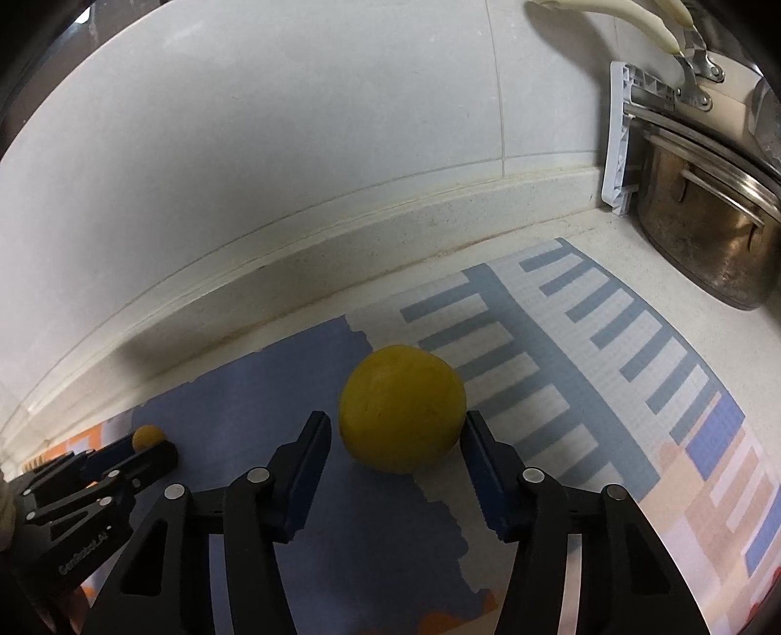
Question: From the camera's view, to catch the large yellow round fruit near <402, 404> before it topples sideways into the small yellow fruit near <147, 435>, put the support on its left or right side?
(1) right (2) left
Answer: (2)

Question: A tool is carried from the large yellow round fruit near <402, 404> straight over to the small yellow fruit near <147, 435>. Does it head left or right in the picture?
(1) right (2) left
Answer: (2)

